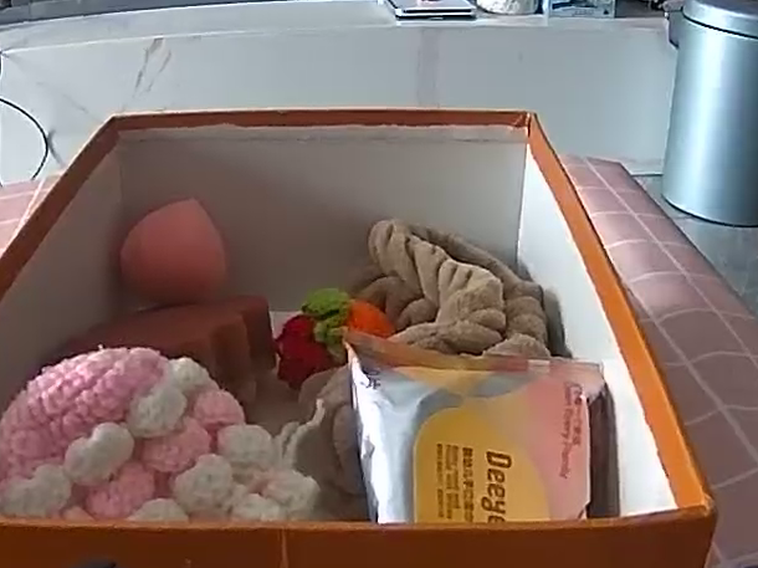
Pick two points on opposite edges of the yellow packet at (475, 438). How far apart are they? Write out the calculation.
True size ≈ 7.4 cm
Edge pixels: (358, 426), (592, 451)
Apparent size = sqrt((592 - 358)^2 + (451 - 426)^2) = 235 px
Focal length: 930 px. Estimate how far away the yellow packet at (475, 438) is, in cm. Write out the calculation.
Distance = focal length * true size / apparent size = 930 * 7.4 / 235 = 29.3 cm
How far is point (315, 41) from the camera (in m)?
1.54
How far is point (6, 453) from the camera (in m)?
0.24
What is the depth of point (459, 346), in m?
0.36
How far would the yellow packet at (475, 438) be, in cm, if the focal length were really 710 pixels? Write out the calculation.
Distance = focal length * true size / apparent size = 710 * 7.4 / 235 = 22.4 cm
